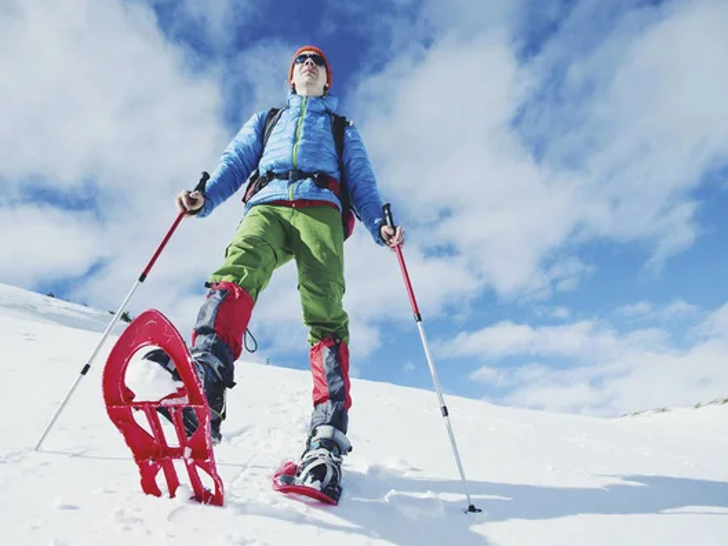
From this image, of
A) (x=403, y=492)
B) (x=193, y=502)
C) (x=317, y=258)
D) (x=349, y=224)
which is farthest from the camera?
(x=349, y=224)

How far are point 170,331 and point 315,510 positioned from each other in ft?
3.37

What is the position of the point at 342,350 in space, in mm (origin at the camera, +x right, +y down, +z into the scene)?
(-135, 486, 3000)

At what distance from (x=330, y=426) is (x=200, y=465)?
0.85 m

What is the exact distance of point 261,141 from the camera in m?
3.82

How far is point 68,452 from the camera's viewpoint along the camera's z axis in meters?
2.51

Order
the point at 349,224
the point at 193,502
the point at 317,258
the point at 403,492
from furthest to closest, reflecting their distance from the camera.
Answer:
the point at 349,224 > the point at 317,258 > the point at 403,492 > the point at 193,502

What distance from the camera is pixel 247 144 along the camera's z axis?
3.77 m

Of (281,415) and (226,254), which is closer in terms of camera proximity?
(226,254)

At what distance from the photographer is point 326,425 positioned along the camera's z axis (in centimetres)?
267

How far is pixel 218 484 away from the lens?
199 cm

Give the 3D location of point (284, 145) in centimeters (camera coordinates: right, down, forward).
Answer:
(-59, -96, 358)

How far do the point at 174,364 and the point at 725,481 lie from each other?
4.12 m

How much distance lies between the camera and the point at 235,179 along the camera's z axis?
11.8 feet

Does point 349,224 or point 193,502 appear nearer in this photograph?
point 193,502

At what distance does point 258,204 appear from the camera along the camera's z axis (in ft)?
10.9

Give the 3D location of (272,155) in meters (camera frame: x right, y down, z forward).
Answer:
(-0.69, -0.89, 3.58)

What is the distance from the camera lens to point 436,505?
2.41 metres

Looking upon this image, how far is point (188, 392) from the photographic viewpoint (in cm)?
201

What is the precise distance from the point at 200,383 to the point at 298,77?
2.97 meters

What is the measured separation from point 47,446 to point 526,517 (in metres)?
2.54

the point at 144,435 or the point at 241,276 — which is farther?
the point at 241,276

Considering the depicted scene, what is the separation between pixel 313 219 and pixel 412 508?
1.83 m
